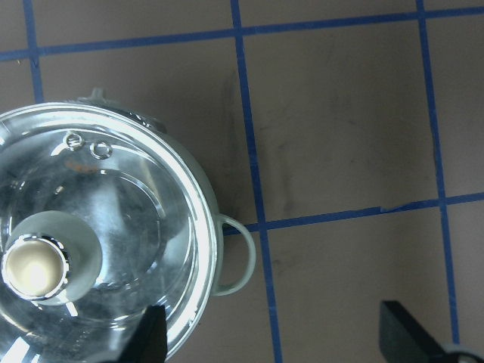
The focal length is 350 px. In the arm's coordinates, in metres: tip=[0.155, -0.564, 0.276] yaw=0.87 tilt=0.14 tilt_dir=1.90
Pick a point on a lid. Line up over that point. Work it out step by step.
Lid: pixel (128, 202)
Going straight down, the gripper lands at: (238, 235)
Gap right in the picture ≈ -0.111 m
Gap up in the picture ≈ 0.045 m
Picture right, in the arm's axes = (cos(yaw), sin(yaw)) = (cos(0.87), sin(0.87)) = (0.645, 0.764)
Picture up, in the arm's axes = (-sin(yaw), cos(yaw)) = (-0.764, 0.645)
Move = gap right × picture right + gap up × picture up = -0.111 × (0.645, 0.764) + 0.045 × (-0.764, 0.645) = (-0.106, -0.056) m
New position = tip + move = (0.155, -0.564) + (-0.106, -0.056) = (0.049, -0.620) m
Distance to move = √((-0.106)² + (-0.056)²) = 0.120 m
Already lined up (within 0.02 m)? 0.120 ≥ 0.02, so no
